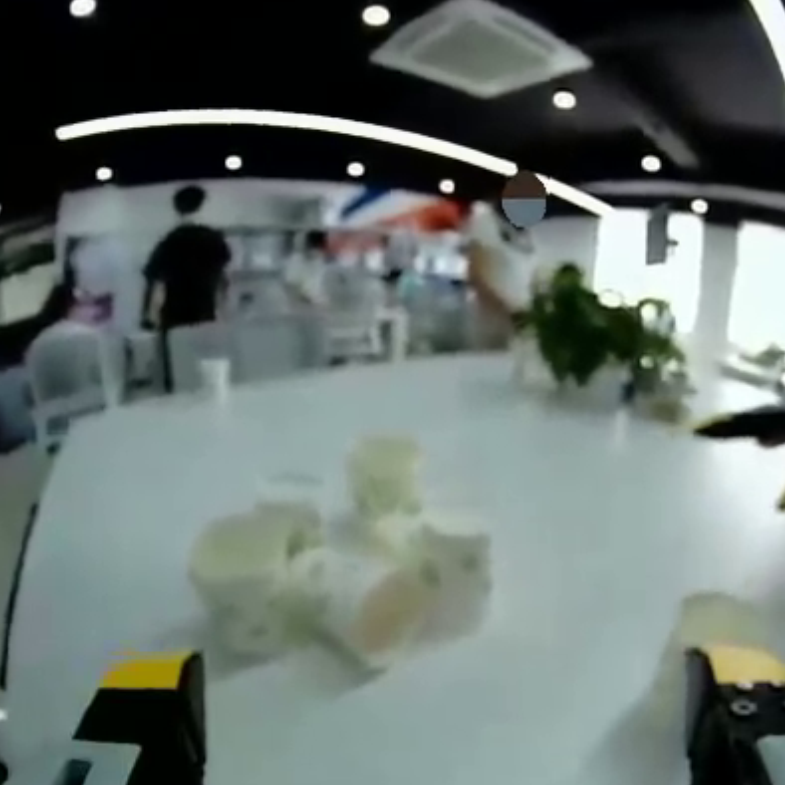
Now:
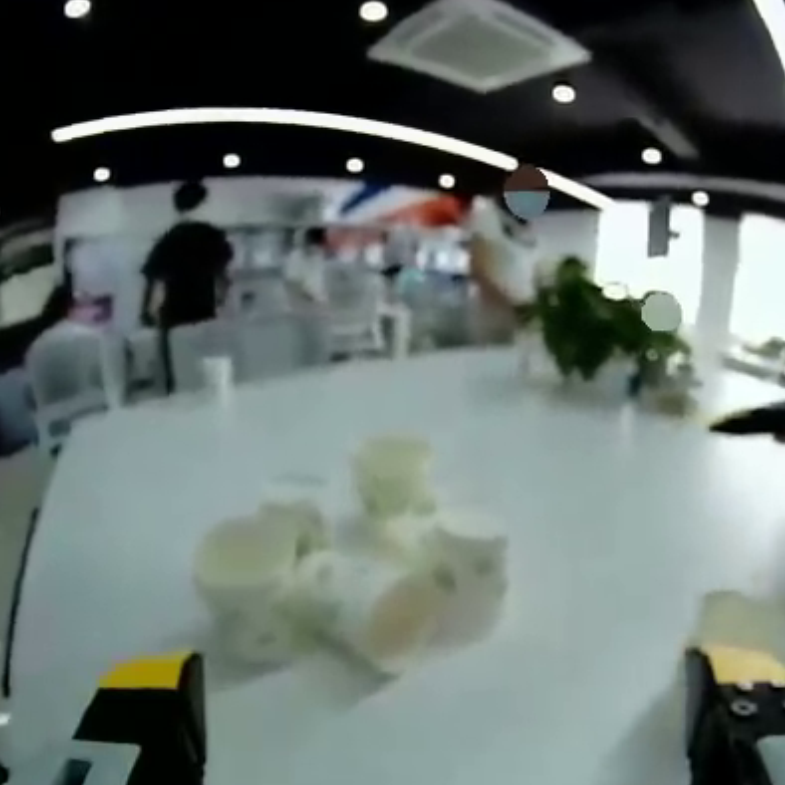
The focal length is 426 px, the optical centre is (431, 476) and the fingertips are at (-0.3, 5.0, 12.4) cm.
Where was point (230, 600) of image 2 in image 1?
[225, 595]
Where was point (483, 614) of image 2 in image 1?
[470, 610]
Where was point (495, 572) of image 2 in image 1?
[479, 569]
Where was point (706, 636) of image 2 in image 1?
[699, 637]
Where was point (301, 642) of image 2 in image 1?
[294, 636]
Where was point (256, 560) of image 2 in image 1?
[250, 556]
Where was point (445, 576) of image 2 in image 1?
[430, 572]
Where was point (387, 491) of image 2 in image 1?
[381, 490]
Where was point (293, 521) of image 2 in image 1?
[288, 518]
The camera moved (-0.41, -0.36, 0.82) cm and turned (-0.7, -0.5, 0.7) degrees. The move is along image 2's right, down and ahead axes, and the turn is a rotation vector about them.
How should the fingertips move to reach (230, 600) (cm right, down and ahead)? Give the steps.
Match in image 1: (225, 595)
Lens distortion: too large to triangulate
Depth by eye ~ 21.1 cm
Right of the camera ~ -11.2 cm
Down from the camera ~ 7.0 cm
Offset = (right, down, depth) - fingertips = (-11.2, 7.0, 21.1) - (-0.3, 5.0, 12.4) = (-10.9, 2.0, 8.7) cm
Would the fingertips close on that exact spot? no
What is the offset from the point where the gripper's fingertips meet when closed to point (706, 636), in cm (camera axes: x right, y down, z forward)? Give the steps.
Match in image 1: (699, 637)
Lens distortion: too large to triangulate
Depth by eye ~ 17.8 cm
Right of the camera ~ 14.5 cm
Down from the camera ~ 8.5 cm
Offset = (right, down, depth) - fingertips = (14.5, 8.5, 17.8) - (-0.3, 5.0, 12.4) = (14.8, 3.5, 5.4) cm
Would the fingertips close on that exact spot? no
